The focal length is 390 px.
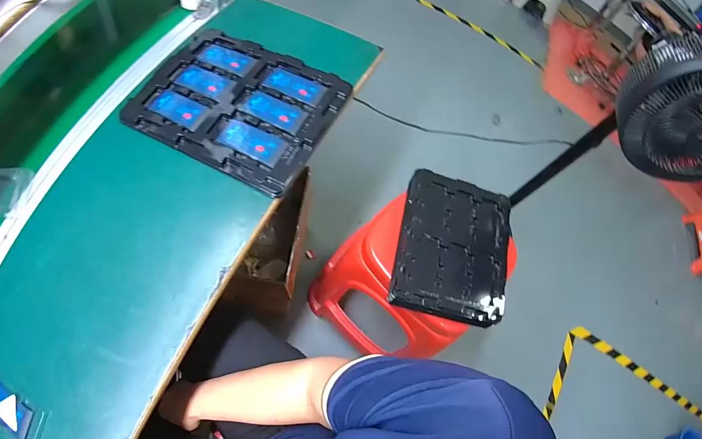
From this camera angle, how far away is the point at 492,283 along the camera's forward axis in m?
0.703

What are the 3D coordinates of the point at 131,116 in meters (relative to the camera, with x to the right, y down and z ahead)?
(-0.297, -0.150, 0.461)

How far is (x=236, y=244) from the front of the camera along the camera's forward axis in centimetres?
43.7

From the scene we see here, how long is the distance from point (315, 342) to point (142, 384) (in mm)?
757

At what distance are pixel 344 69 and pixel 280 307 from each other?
675 mm

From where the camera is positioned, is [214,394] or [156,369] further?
[214,394]

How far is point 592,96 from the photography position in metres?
1.884

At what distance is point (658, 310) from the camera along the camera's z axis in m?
1.391

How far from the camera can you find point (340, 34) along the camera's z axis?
0.604 meters

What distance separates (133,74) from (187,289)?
1.153ft

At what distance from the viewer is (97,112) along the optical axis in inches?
18.21

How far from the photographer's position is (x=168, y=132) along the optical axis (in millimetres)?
467

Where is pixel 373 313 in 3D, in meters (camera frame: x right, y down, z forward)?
(0.066, 0.273, 1.114)

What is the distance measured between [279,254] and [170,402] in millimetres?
522

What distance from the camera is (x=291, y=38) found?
575 millimetres

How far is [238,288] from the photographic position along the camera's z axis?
3.083ft

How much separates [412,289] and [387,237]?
0.127 meters

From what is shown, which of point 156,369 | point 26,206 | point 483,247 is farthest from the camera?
point 483,247

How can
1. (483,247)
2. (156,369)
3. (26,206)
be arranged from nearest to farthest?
(156,369)
(26,206)
(483,247)

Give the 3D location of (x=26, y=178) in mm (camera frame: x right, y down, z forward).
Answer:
(-461, -75, 410)

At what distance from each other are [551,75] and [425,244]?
174.9cm
